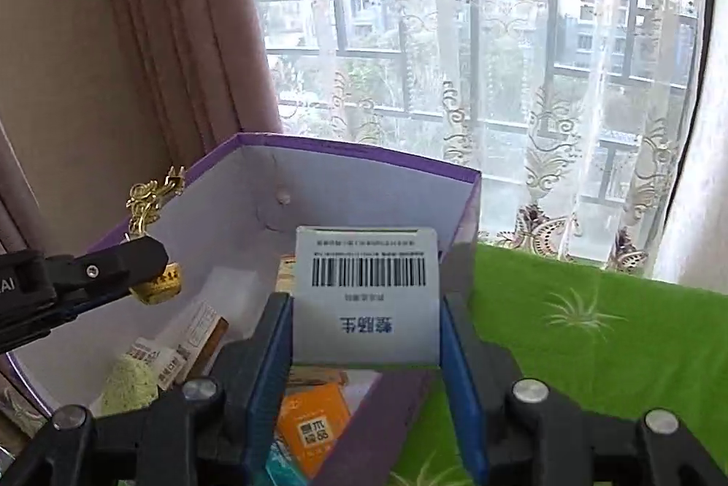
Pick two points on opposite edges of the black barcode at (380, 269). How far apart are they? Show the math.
True size ~ 3.0 cm
Endpoints: (312, 271), (425, 269)
Size in the image = sqrt((425 - 312)**2 + (271 - 269)**2) = 113 px
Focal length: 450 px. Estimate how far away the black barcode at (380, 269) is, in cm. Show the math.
Depth = focal length * true size / size in the image = 450 * 3.0 / 113 = 11.9 cm
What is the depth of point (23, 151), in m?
0.600
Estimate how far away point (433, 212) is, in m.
0.360
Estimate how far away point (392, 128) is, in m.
0.843
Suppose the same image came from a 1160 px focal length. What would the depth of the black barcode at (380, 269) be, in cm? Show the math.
Depth = focal length * true size / size in the image = 1160 * 3.0 / 113 = 30.8 cm
